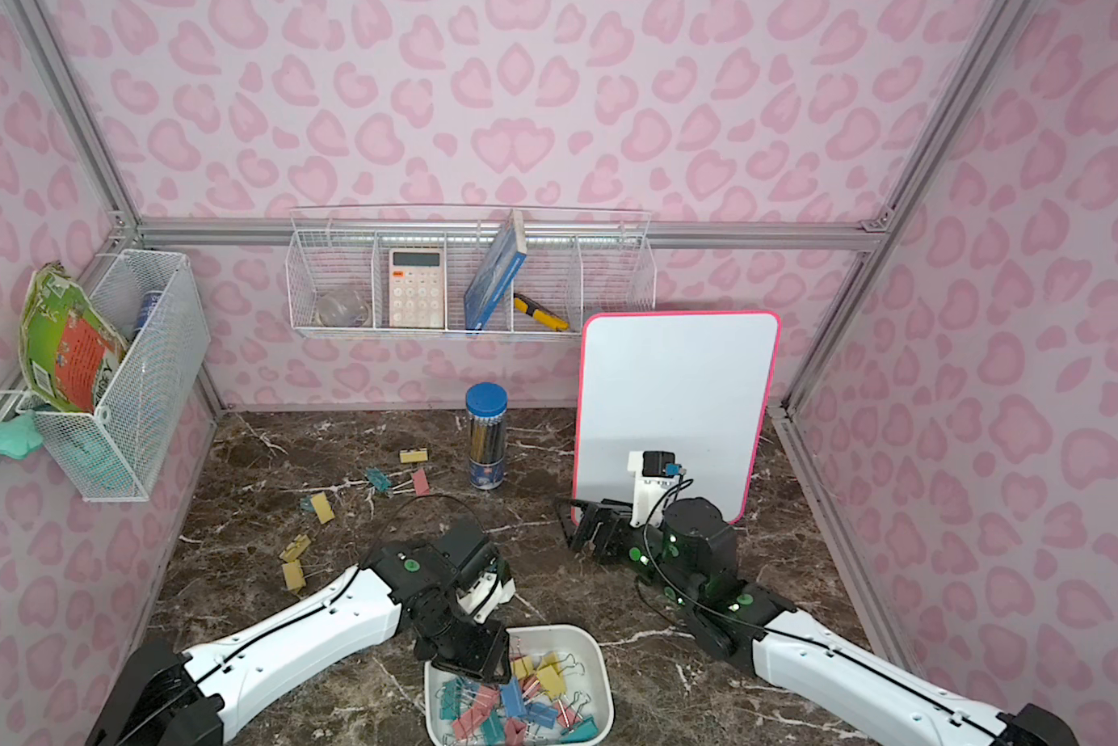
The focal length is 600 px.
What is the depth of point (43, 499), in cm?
79.7
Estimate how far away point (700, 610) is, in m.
0.625
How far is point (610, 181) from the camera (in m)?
0.934
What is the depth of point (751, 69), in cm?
82.1
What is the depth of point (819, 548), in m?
1.017
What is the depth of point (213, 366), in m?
1.203
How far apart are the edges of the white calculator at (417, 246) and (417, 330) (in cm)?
13.0
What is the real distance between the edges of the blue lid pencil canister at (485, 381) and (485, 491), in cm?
21.7
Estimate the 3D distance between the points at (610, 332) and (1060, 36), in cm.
60.8
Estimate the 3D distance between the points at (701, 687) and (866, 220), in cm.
77.7
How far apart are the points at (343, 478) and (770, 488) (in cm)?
78.3
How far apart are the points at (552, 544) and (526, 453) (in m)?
0.206
